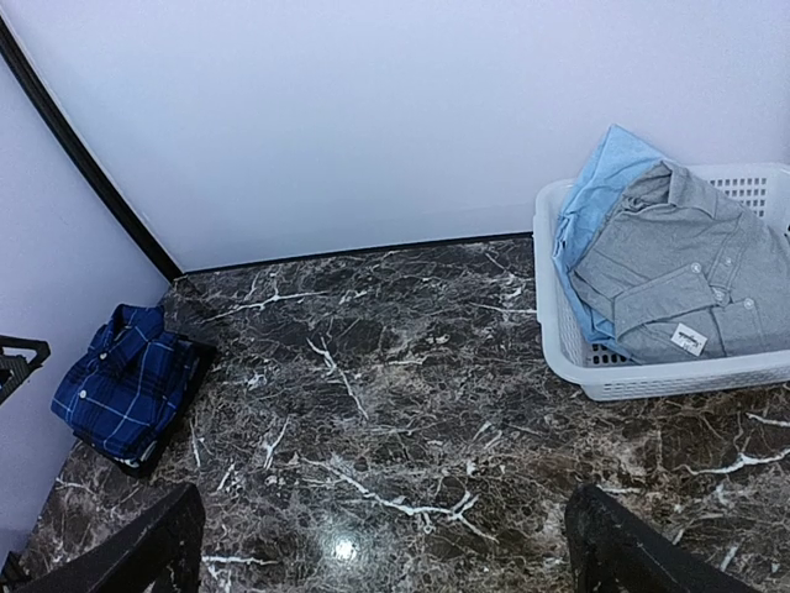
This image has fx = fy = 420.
Is a small leftward camera yaw a good way to centre the grey cloth near (684, 268)? -> no
In a right-to-left scan of the image, is the grey cloth near (684, 268) met after or before the midpoint? -> before
